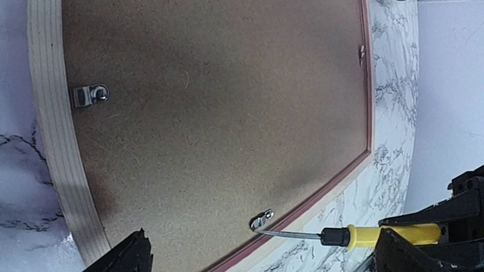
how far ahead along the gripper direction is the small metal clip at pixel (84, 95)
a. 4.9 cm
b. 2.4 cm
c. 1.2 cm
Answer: b. 2.4 cm
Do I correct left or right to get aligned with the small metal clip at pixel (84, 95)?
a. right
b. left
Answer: b. left
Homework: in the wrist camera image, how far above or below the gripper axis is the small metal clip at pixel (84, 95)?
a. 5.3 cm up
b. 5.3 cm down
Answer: a. 5.3 cm up
